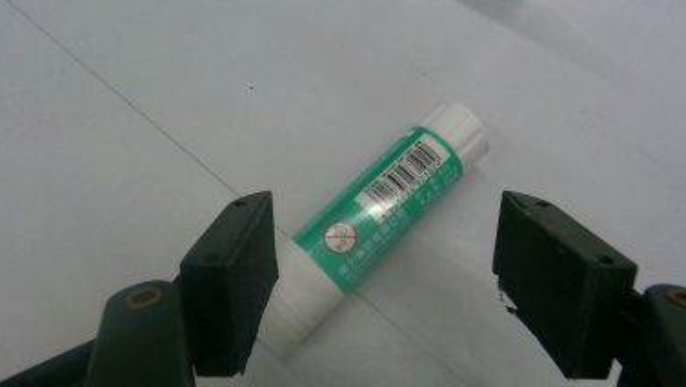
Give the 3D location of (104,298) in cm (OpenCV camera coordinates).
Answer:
(-8.4, 3.7, 13.9)

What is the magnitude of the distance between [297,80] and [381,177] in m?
0.067

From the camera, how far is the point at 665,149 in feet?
0.486

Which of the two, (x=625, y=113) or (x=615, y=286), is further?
(x=625, y=113)

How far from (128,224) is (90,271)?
0.068ft

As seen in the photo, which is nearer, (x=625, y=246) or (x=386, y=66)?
(x=625, y=246)

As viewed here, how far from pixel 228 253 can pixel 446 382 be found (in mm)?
91

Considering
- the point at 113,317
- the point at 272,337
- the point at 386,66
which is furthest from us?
the point at 386,66

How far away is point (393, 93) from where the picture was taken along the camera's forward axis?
0.531 feet

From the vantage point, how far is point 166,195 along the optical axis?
0.497 feet

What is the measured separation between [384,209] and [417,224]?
0.027 metres

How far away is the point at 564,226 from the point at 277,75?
0.420 feet

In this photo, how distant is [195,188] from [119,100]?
55 mm

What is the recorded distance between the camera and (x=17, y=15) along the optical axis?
0.185m

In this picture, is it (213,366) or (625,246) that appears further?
(625,246)

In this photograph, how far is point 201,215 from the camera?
0.485 ft

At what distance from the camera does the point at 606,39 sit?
16.6 cm

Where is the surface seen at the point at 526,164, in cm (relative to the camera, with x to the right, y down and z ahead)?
(7.0, -1.1, 14.9)

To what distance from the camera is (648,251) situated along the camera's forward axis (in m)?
0.136

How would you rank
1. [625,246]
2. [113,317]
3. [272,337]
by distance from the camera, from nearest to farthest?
1. [113,317]
2. [272,337]
3. [625,246]

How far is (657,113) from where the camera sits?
0.153m

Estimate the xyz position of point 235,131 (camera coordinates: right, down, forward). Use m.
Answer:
(-0.043, -0.025, 0.159)

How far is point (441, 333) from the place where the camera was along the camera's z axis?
0.426ft
